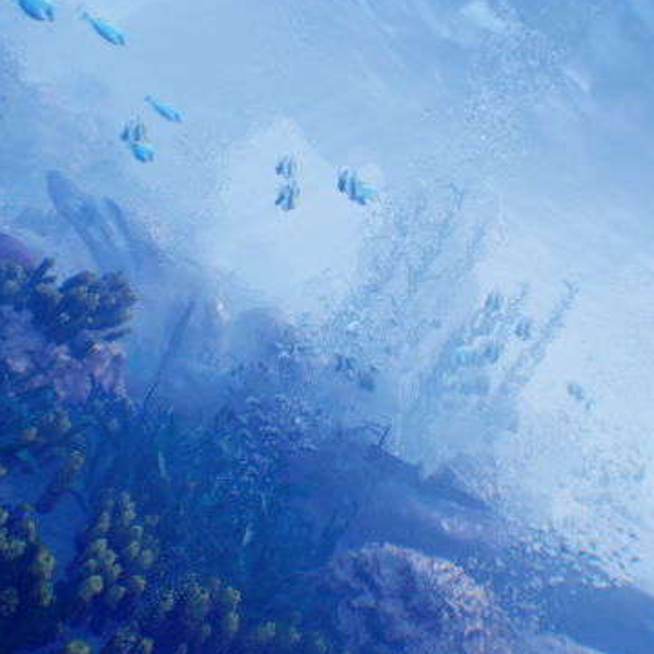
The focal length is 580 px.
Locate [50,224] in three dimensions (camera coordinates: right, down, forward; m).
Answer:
(-7.05, -2.72, 14.93)

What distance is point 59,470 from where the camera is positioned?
5.88 m

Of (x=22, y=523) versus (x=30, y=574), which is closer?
(x=30, y=574)

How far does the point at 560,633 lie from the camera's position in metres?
9.20

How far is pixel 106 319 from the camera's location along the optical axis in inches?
300

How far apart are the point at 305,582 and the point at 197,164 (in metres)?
29.4

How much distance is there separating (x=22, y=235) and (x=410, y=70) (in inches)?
678

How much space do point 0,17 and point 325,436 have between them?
1489 inches

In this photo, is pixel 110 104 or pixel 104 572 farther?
pixel 110 104

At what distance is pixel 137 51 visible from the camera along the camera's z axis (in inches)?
1254

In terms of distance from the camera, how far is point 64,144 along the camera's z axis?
62.2 ft

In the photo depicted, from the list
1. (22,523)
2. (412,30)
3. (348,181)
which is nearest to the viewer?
(22,523)

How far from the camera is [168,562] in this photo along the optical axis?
5.92 metres

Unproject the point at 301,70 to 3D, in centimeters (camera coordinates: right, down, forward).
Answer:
(-136, -1398, 2976)

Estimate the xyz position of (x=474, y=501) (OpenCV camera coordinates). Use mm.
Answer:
(2349, 2651, 9637)

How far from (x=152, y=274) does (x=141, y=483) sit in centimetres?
769

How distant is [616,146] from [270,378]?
14338 mm

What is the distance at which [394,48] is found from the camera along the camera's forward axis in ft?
73.9

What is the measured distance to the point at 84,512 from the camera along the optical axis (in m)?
6.36

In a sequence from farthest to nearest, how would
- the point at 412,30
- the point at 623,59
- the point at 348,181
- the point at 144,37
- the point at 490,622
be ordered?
1. the point at 144,37
2. the point at 412,30
3. the point at 623,59
4. the point at 348,181
5. the point at 490,622

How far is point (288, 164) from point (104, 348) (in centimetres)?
379

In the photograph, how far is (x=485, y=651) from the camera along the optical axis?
7.62 metres

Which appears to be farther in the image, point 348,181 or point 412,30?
point 412,30
